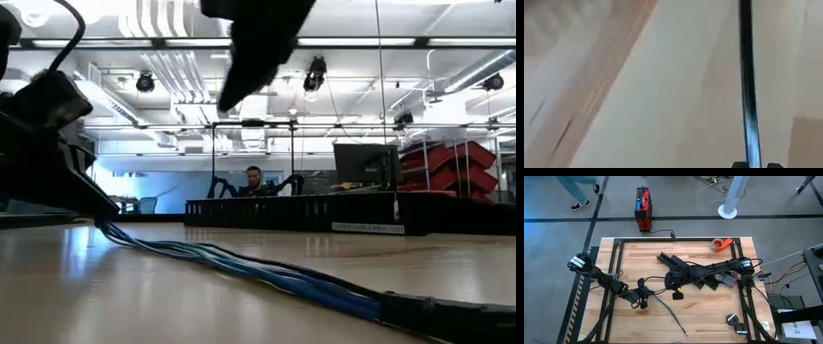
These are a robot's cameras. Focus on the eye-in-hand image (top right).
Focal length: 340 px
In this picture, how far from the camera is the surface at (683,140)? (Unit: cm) about 15.3 centimeters
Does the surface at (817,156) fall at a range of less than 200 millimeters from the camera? yes
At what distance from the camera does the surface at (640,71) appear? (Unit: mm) about 187 millimeters
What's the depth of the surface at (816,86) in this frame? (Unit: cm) about 16.1 centimeters
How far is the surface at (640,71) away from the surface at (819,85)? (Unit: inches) about 3.6 inches
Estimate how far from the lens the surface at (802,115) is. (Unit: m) about 0.151 meters
